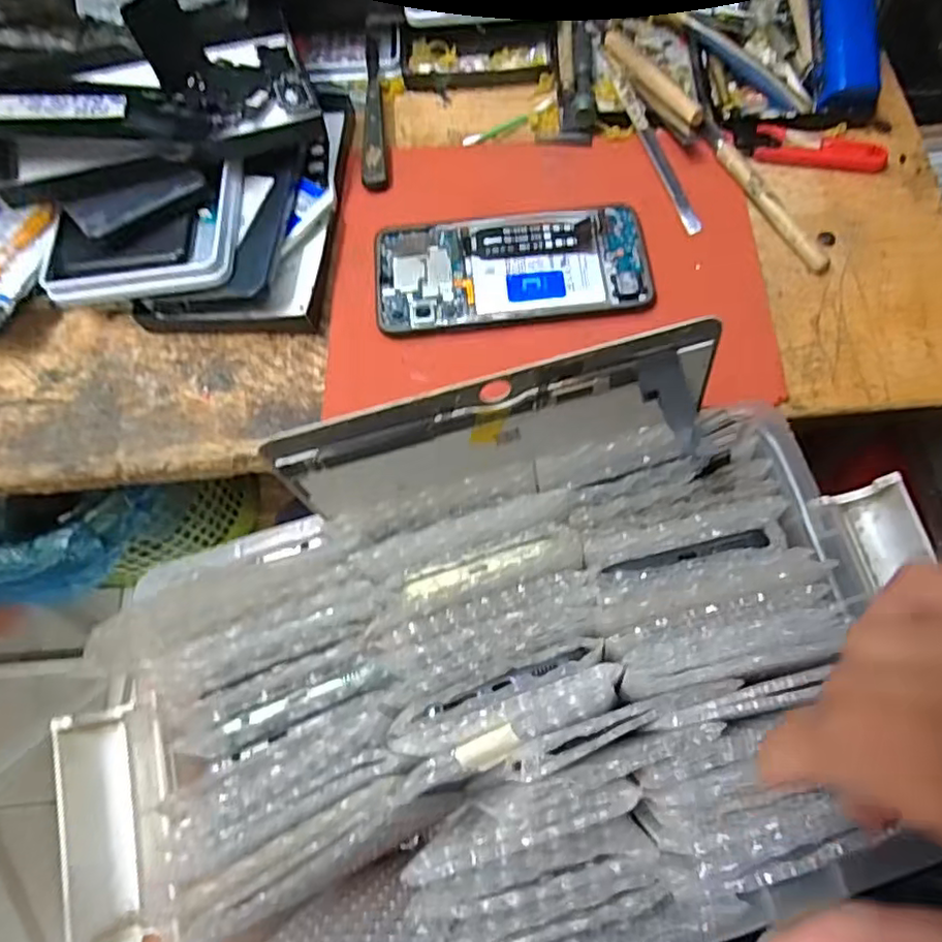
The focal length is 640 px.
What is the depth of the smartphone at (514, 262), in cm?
37.6
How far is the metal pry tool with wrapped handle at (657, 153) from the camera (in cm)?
41.4
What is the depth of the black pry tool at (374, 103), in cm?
42.5
